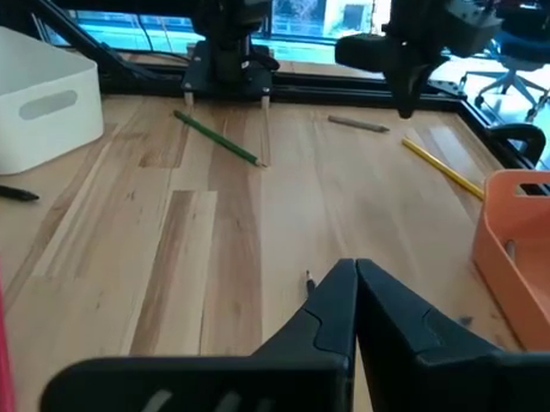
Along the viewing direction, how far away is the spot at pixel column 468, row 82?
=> about 300.9 cm
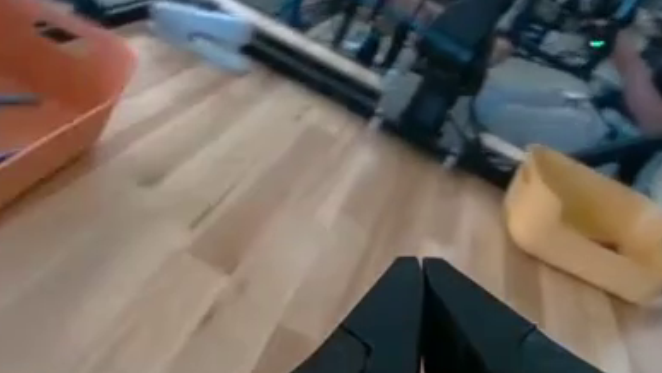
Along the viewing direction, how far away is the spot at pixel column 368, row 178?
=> about 59.1 cm
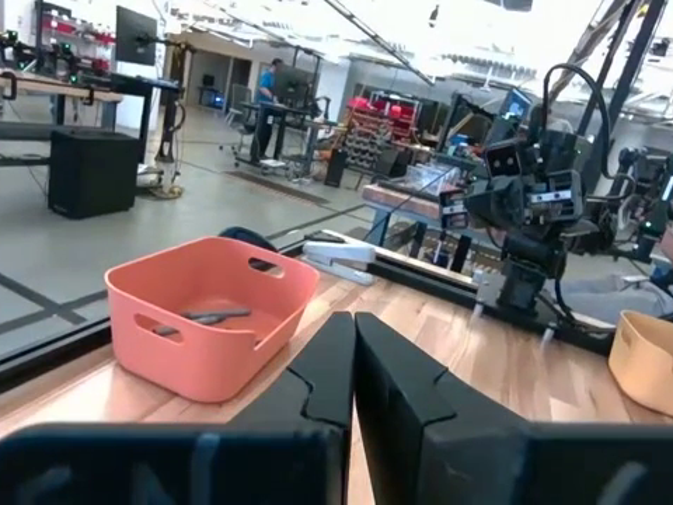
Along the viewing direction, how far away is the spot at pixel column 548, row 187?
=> about 60.7 cm
